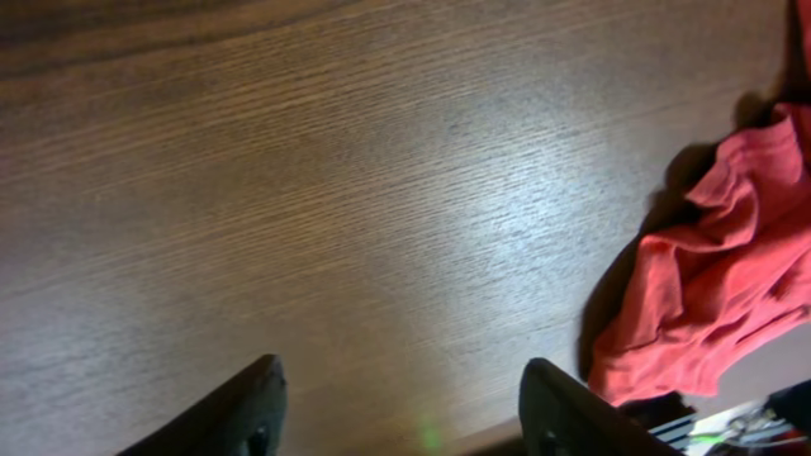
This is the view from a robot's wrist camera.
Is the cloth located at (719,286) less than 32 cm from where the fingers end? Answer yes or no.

yes

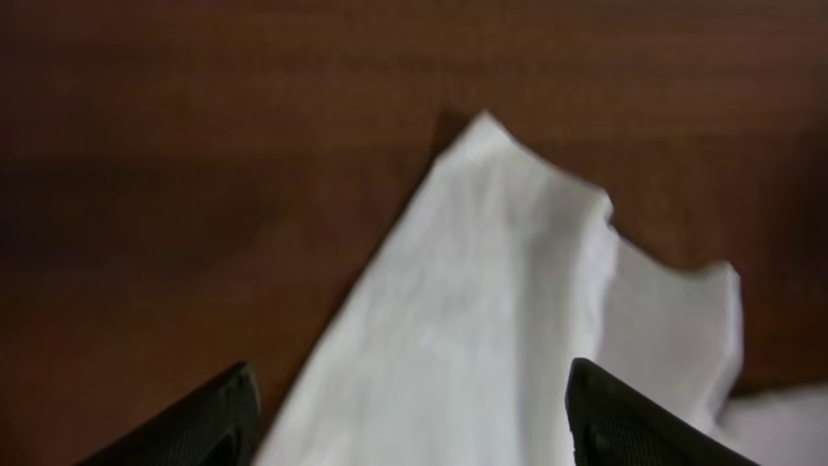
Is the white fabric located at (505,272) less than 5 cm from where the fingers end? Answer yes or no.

no

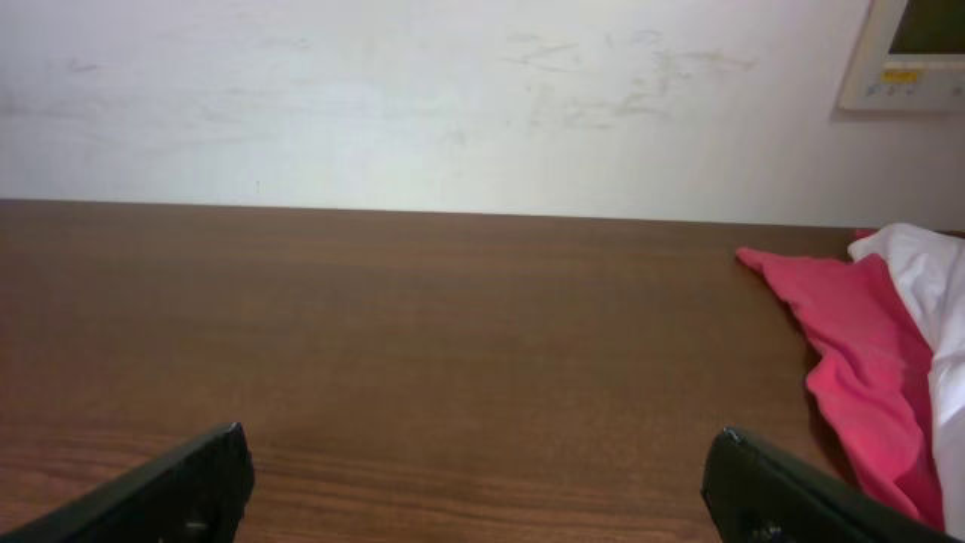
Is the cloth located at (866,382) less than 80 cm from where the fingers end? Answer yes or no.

yes

